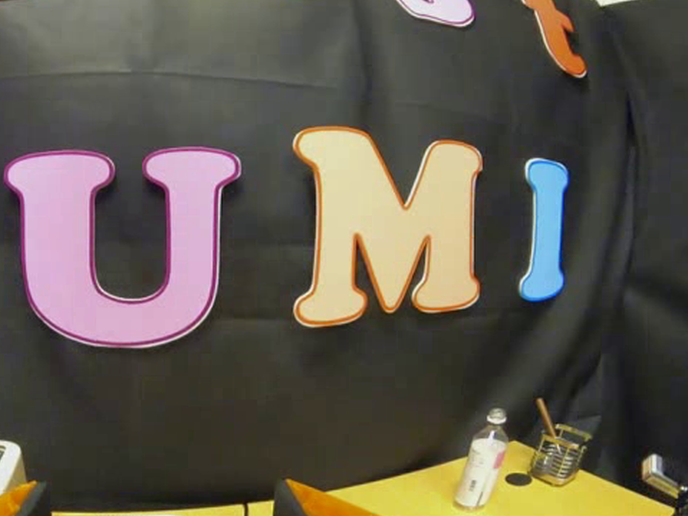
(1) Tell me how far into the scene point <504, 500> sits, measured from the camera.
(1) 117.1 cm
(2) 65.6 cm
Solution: (2)
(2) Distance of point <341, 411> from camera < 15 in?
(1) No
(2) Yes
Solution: (1)
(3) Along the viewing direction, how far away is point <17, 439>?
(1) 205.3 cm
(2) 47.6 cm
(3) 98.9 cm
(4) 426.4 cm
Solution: (2)
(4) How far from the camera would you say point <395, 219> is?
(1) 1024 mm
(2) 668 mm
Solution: (2)
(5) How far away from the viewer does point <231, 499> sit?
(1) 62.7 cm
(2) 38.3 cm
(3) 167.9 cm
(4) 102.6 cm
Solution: (1)
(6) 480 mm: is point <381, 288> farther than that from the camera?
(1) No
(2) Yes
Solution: (2)
